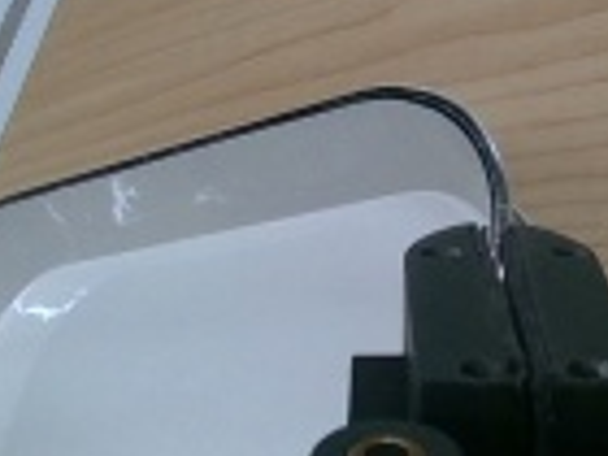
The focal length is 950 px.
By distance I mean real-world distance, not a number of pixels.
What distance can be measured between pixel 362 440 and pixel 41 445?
0.501ft

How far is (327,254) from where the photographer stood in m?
0.192

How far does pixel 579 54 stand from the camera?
19.4 centimetres

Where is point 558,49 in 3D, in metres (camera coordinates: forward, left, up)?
(0.197, -0.054, 0.038)

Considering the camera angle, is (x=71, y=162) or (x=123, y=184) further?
(x=71, y=162)

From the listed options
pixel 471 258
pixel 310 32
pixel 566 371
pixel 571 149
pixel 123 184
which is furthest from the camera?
pixel 310 32

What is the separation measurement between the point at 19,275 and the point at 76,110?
2.90 inches

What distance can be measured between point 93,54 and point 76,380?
0.396ft

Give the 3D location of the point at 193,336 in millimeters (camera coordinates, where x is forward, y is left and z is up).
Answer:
(203, 23, -23)

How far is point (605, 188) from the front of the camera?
0.172m

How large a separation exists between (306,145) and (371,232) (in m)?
0.021

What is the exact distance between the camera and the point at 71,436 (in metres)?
0.207

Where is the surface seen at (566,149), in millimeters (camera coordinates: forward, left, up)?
(182, -52, 15)

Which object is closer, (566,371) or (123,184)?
(566,371)

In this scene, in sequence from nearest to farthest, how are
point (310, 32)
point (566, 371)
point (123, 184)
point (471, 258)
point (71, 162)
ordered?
point (566, 371) < point (471, 258) < point (123, 184) < point (310, 32) < point (71, 162)

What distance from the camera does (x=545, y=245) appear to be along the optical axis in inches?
4.12

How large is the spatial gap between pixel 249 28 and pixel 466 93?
8.0 cm

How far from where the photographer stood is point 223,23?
269 millimetres

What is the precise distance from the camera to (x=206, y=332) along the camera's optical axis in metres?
0.202

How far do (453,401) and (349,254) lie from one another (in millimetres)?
112

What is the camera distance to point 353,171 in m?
0.188

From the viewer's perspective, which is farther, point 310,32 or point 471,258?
point 310,32

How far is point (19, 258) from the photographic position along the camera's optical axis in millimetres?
225
